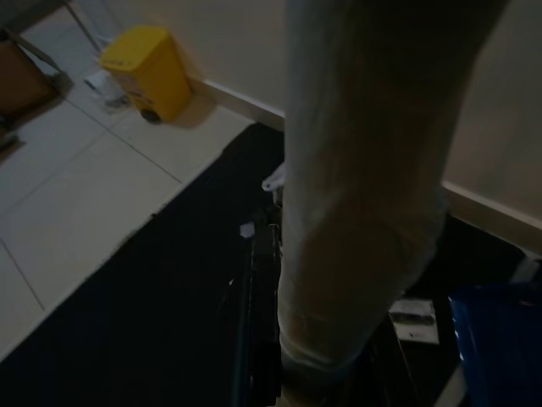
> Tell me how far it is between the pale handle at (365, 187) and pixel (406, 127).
About 0.4 inches
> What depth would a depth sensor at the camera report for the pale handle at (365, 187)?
About 1.9 inches
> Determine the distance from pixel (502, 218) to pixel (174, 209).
About 33.6 inches
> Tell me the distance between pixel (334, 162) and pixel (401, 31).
About 0.7 inches
